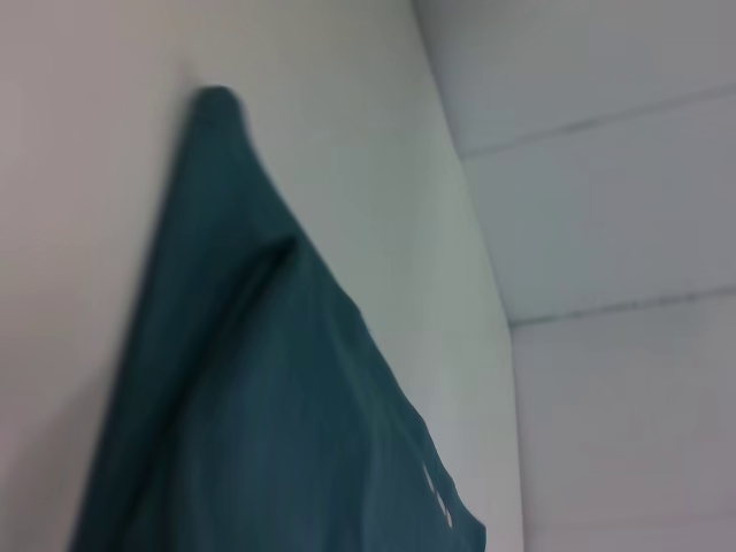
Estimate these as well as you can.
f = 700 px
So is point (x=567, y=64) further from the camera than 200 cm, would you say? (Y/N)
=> N
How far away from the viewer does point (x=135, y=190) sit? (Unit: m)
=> About 0.244 m from the camera.
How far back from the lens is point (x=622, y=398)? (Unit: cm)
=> About 106.3 cm from the camera.
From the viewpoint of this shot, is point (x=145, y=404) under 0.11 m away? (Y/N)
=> N
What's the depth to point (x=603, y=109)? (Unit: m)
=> Estimated at 0.931 m.
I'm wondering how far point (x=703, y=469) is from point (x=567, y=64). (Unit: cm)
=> That's roughly 56.4 cm.
